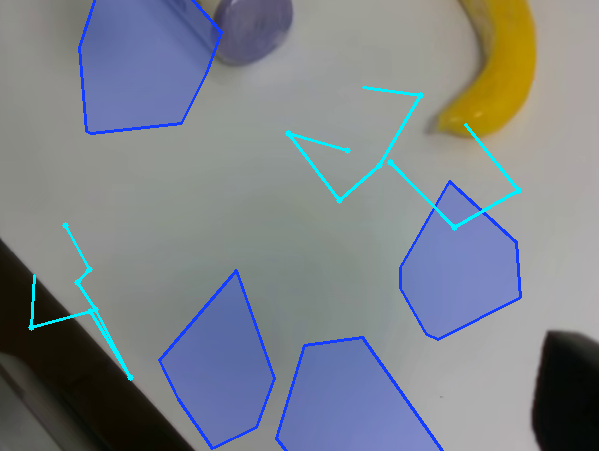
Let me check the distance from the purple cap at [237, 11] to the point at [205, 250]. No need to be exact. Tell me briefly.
Looks like 15 cm.
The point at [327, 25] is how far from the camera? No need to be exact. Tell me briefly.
Roughly 48 cm.
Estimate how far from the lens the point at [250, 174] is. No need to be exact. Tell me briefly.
42 cm.
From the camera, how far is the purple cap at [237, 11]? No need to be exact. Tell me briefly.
43 cm or so.
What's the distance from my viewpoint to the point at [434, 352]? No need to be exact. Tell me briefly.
Estimated at 37 cm.
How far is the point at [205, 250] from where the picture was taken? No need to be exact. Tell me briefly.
Somewhere near 40 cm.
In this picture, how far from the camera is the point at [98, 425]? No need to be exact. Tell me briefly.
Depth: 36 cm.
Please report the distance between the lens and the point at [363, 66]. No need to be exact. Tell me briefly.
Estimated at 46 cm.
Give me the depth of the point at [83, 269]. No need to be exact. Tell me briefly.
Estimated at 40 cm.
